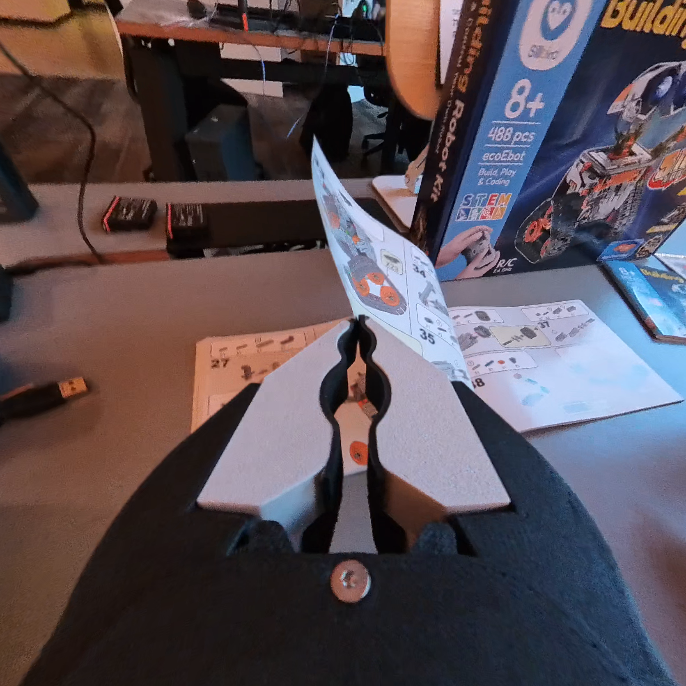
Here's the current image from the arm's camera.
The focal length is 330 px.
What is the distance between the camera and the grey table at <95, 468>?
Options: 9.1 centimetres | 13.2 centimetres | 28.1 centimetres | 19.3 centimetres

19.3 centimetres

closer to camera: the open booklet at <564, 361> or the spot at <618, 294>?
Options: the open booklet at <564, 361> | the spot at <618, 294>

the open booklet at <564, 361>

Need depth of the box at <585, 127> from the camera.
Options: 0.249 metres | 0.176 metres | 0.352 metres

0.249 metres

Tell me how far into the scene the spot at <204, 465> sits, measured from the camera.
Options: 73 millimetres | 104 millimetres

73 millimetres

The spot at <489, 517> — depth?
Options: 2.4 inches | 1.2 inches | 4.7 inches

2.4 inches

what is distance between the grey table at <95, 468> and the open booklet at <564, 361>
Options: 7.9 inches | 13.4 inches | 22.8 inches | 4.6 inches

13.4 inches

